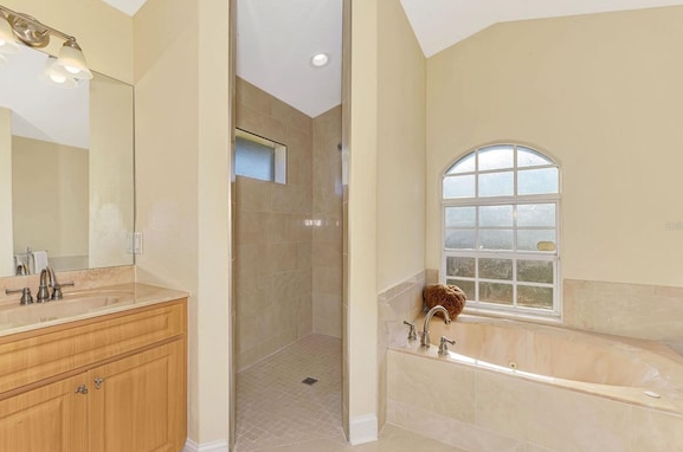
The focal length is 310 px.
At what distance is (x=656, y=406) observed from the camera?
1423mm

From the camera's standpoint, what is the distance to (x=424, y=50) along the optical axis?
9.35 feet

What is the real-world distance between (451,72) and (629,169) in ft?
5.10

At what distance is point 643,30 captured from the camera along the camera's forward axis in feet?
7.49

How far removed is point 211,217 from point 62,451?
104cm

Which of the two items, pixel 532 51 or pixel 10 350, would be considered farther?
pixel 532 51

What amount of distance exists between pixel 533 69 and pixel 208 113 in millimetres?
2552

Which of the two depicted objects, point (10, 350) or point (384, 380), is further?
point (384, 380)

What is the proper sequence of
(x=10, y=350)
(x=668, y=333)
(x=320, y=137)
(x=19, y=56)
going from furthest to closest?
1. (x=320, y=137)
2. (x=668, y=333)
3. (x=19, y=56)
4. (x=10, y=350)

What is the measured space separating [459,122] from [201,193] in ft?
7.68

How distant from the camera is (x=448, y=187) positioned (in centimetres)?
295

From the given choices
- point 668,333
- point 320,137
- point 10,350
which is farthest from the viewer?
point 320,137

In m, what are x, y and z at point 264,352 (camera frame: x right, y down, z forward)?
(-0.73, 1.18, 2.86)

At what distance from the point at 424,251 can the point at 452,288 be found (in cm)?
42

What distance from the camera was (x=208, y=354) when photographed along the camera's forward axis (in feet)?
5.02

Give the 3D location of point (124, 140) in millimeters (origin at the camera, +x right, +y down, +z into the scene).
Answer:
(-1292, -510, 1780)

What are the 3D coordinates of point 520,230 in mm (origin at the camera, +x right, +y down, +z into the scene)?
(1514, 36, 2687)

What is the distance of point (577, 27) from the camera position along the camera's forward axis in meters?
2.44

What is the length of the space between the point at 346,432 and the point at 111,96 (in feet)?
7.89

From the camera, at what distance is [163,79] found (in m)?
1.67

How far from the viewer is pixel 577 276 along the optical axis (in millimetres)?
2460

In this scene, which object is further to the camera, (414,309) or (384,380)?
(414,309)

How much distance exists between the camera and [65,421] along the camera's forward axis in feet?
3.63
